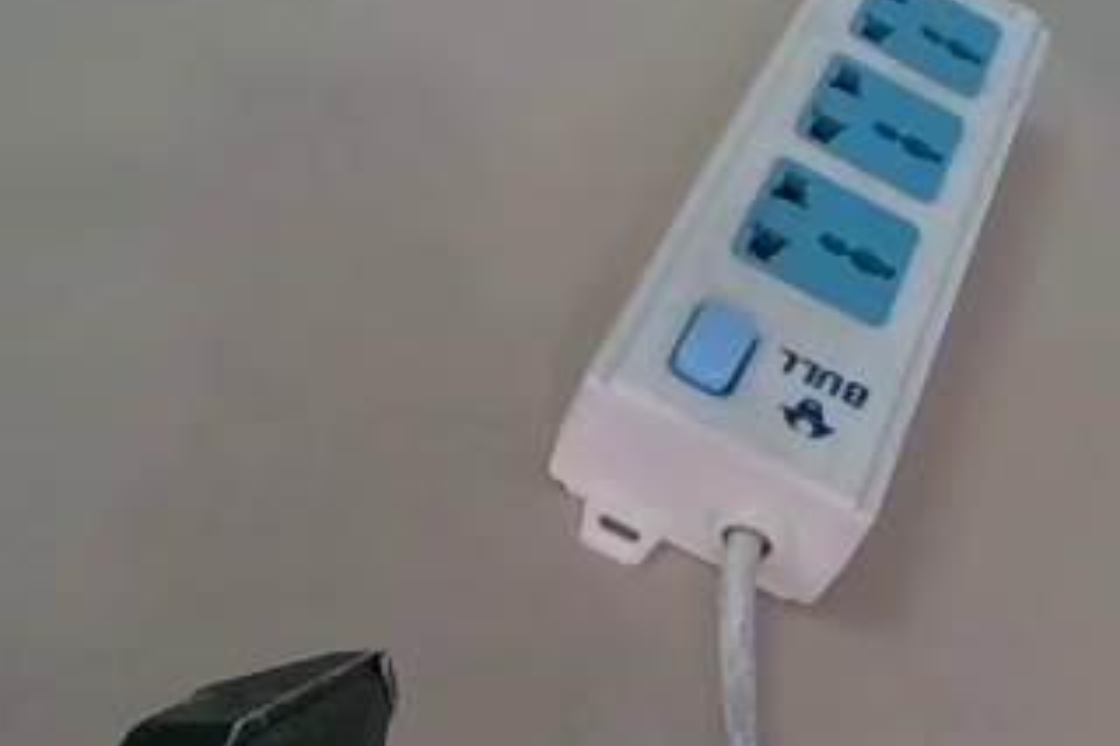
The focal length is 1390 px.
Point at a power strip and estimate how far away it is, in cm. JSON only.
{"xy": [747, 397], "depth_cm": 23.4}
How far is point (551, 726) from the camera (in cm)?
24.0
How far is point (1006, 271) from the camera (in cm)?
32.7
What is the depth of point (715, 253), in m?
0.25
